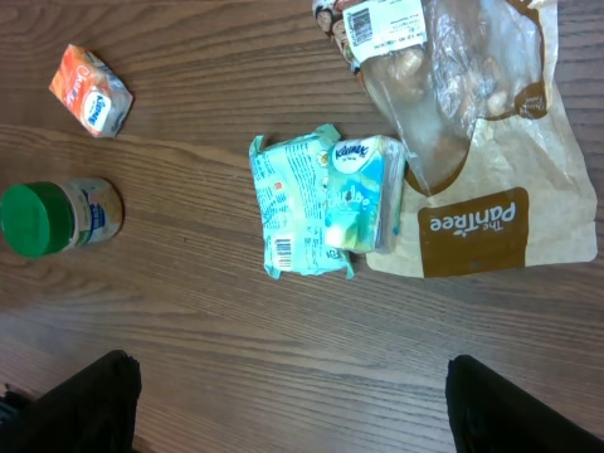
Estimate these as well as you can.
Prompt: Kindly provide the distance between the spot at <230, 229> and the spot at <438, 20>. In inches, please. Tell me briefly.
Response: roughly 9.2 in

Prompt: What's the z-distance of the spot at <597, 271> from the camera, in inches? Answer in a sentence.
Response: The camera is 10.6 in from the spot at <597, 271>.

Prompt: What distance is there between the spot at <222, 423> and the spot at <597, 271>, in inches? Tell me briefly.
Response: approx 14.3 in

Prompt: Given 7 in, is the spot at <438, 20> nearer the camera than that?
Response: nope

Prompt: I want to know how far the spot at <594, 151> is from the camera. In inches, please. Answer in a sentence.
Response: It's about 10.2 in away.

Prompt: Let me check the distance from the spot at <414, 127> to the spot at <594, 151>. In inches, please. Answer in a sentence.
Response: My estimate is 4.5 in.

Prompt: Of the two, the spot at <230, 229> and the spot at <593, 407>, which is closest to the camera? Tell me briefly.
Response: Closer: the spot at <593, 407>

Prompt: Could you estimate how far the spot at <222, 423> is from the camera, in inches? Tell me briefly.
Response: Looks like 16.7 in.

